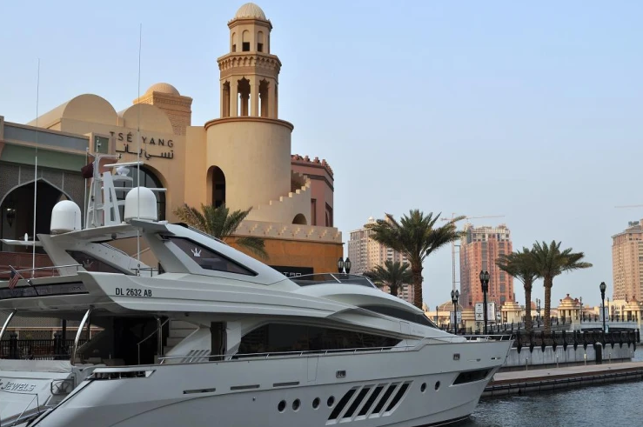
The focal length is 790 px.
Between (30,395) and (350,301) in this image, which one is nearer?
(30,395)

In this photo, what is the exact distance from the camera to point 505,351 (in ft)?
71.0

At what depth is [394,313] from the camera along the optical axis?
18590mm

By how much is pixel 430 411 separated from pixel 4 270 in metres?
17.2

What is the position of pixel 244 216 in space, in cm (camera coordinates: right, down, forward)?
(-363, 12, 3767)

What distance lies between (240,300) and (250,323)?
0.74m

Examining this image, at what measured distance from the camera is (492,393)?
2606 centimetres

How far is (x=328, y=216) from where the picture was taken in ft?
182

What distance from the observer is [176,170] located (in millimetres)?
41746

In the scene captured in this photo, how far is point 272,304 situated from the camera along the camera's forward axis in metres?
15.9

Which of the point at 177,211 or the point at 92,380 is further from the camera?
the point at 177,211

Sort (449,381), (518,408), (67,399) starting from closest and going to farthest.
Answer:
(67,399) → (449,381) → (518,408)

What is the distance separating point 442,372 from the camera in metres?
19.0

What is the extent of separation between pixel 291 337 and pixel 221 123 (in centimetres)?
2821

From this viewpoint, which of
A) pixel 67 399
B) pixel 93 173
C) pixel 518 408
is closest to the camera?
pixel 67 399

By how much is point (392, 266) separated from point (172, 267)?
37698mm

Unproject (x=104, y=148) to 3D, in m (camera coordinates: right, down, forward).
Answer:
(-8.76, -2.64, 32.16)

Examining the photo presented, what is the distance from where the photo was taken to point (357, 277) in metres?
18.7

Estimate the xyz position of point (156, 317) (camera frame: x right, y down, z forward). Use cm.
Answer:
(-308, 195, 1484)

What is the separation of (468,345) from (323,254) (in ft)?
77.0

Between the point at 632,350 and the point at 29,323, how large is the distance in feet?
107

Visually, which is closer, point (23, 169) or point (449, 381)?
point (449, 381)

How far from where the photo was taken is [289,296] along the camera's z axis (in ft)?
53.3
